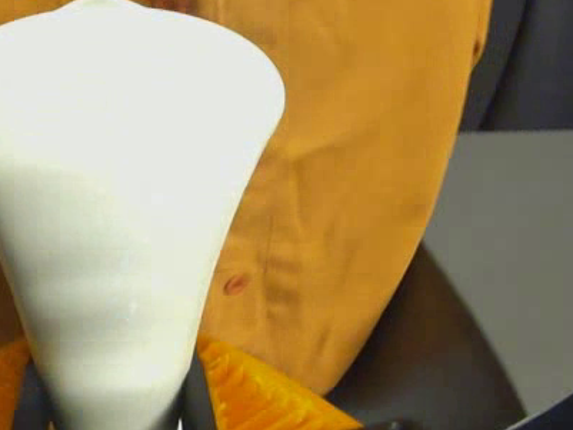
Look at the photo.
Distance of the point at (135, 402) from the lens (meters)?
I'd estimate 0.110 meters.
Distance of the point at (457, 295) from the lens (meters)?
I'd estimate 0.324 meters.
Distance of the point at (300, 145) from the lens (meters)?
I'd estimate 0.247 meters.
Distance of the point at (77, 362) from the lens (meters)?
I'd estimate 0.103 meters.
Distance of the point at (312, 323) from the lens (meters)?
I'd estimate 0.341 meters.
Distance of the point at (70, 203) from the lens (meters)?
I'd estimate 0.090 meters.
